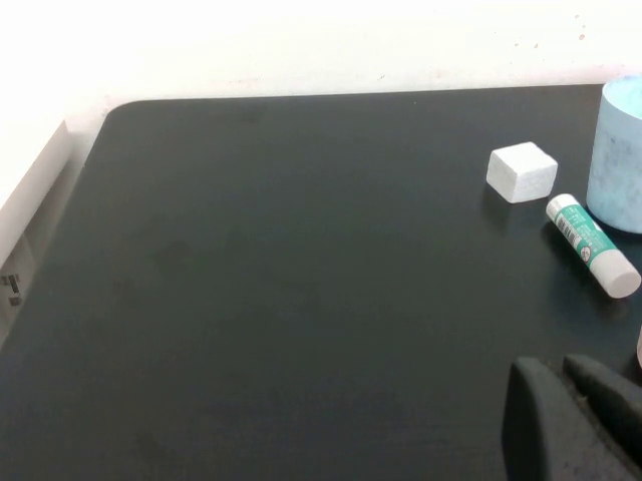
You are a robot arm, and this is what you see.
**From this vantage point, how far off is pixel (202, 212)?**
Close to 44.2 cm.

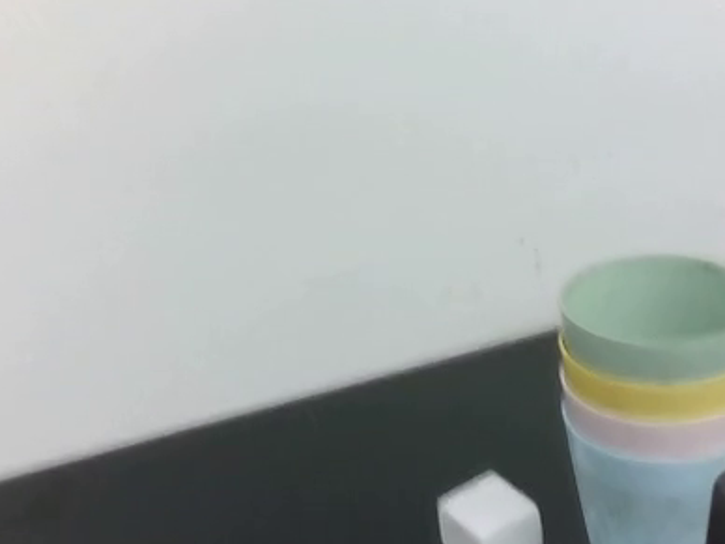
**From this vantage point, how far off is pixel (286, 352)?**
Close to 69.3 cm.

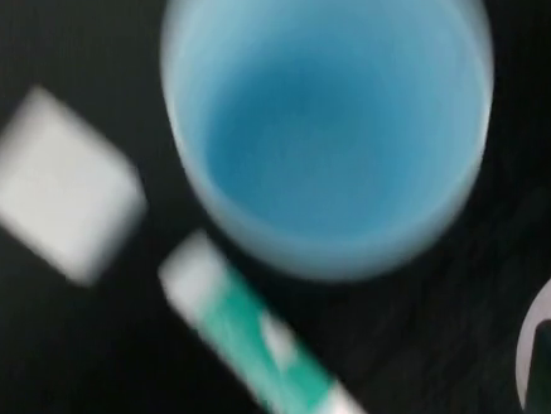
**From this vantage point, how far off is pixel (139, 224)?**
Close to 27.4 cm.

